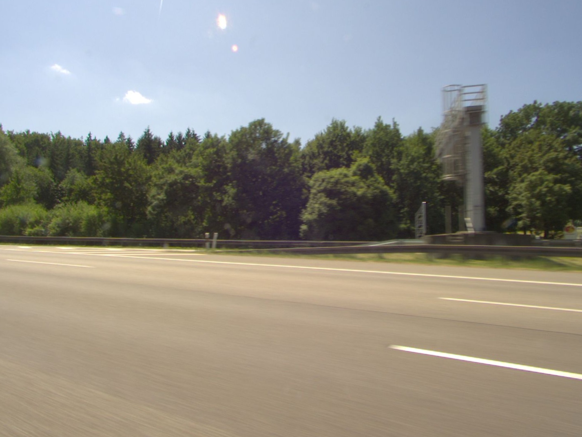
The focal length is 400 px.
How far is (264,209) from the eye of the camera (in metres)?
37.2

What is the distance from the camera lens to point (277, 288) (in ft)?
30.9

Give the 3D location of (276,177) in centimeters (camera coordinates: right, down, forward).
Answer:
(-129, -358, 3643)

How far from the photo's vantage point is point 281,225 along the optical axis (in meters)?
38.6

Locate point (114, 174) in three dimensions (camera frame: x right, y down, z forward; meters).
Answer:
(-18.52, -4.47, 42.01)

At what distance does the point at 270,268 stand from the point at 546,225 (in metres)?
47.1

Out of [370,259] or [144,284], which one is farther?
[370,259]

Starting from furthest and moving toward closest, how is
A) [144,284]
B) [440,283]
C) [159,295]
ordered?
[440,283] → [144,284] → [159,295]

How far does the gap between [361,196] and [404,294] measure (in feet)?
80.6

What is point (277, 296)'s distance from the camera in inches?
327

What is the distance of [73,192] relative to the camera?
7487 centimetres

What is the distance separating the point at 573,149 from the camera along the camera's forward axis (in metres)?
56.5

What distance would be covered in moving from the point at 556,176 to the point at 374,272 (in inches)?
1774

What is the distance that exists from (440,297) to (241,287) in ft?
14.6

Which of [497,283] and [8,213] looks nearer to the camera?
[497,283]

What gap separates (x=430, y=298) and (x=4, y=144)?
70.4m

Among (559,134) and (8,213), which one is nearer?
(8,213)

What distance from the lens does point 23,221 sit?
4619cm

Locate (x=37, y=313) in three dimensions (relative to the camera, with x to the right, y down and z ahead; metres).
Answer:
(-4.31, 1.54, 6.79)

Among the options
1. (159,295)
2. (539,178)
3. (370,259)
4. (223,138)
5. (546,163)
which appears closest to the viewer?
(159,295)

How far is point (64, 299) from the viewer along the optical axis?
803 centimetres

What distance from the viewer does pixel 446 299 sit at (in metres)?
8.10

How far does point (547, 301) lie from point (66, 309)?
9.15 meters
